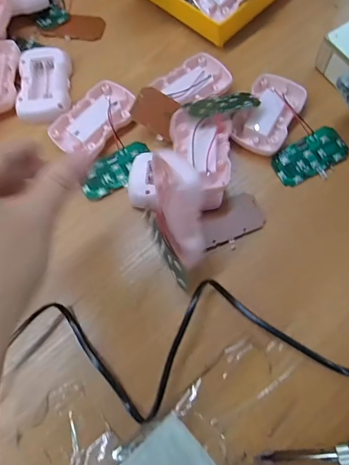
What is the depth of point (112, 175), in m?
0.348
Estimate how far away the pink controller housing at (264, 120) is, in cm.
36.8
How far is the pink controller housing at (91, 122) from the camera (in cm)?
36.6
